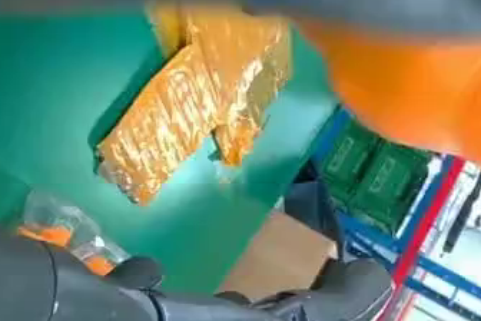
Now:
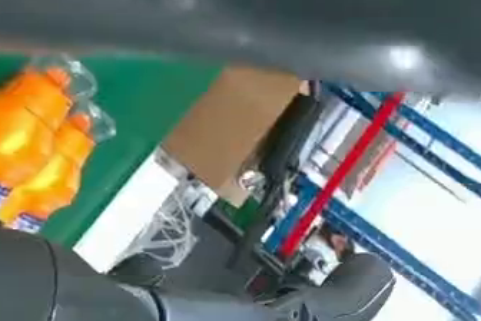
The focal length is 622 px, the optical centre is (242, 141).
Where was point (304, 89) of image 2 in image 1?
[333, 254]
